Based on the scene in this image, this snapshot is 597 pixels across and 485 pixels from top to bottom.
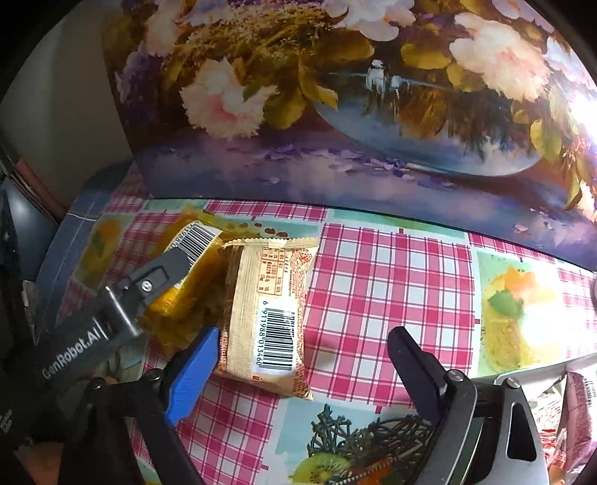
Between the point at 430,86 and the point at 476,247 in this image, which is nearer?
the point at 430,86

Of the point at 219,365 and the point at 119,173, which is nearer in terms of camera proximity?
the point at 219,365

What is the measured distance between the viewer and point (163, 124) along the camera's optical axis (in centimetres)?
16.2

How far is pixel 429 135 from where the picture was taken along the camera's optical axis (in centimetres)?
11.6

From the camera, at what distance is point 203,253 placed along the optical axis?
14.7cm

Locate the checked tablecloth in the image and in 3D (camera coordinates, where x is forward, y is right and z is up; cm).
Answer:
(388, 284), at (15.1, 6.0, -1.5)

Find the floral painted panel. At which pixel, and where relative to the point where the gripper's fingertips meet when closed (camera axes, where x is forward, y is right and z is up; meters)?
(336, 93), offset (-0.013, 0.021, 0.145)

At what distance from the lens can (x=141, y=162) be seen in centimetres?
20.6

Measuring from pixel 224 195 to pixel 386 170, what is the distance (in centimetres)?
15.2

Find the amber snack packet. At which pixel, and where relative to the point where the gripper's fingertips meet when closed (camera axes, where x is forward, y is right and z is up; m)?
(187, 295), offset (0.015, -0.081, 0.014)

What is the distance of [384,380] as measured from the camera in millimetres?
122

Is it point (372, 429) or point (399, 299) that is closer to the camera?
point (372, 429)

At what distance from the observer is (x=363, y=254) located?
16.4cm

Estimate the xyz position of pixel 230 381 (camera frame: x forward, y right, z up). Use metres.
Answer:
(0.137, -0.050, -0.082)

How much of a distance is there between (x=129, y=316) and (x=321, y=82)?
161 millimetres

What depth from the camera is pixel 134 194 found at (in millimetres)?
271

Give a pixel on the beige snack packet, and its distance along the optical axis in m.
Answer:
(267, 317), 0.114 m

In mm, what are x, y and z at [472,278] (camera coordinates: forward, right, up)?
(139, 130, -12)

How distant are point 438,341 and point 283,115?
188 mm

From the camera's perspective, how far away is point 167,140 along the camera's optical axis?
0.176 m

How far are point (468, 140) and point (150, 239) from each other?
0.305 m
